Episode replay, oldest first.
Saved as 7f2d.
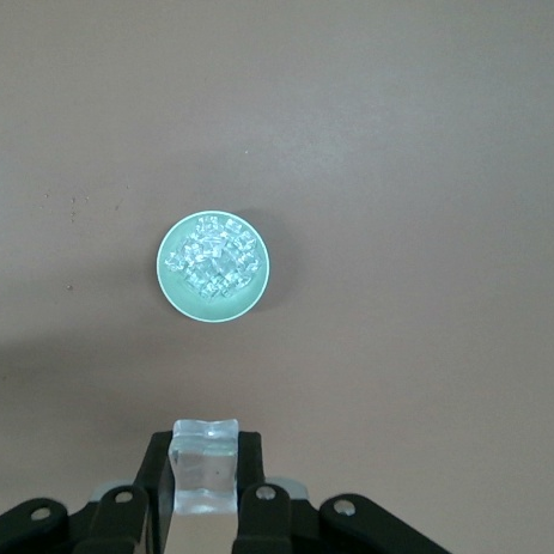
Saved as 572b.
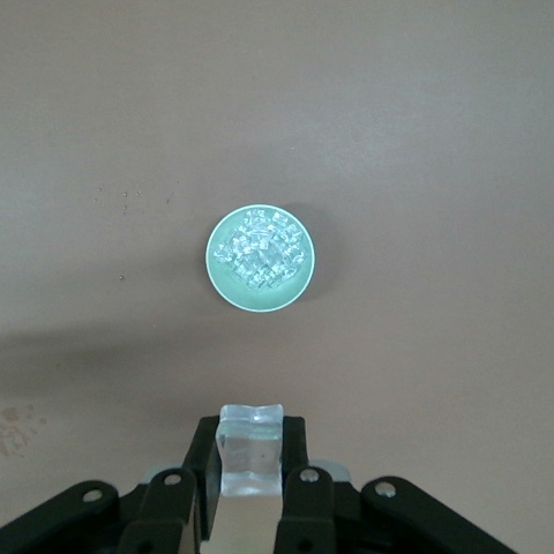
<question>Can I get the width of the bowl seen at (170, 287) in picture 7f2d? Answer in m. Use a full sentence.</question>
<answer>Edge to edge, the bowl seen at (170, 287) in picture 7f2d spans 0.137 m.</answer>
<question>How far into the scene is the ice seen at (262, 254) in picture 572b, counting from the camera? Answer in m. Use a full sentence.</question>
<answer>The camera depth at the ice seen at (262, 254) in picture 572b is 0.572 m.</answer>
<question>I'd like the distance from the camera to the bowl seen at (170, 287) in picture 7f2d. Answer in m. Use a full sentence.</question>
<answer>From the lens, the bowl seen at (170, 287) in picture 7f2d is about 0.567 m away.</answer>
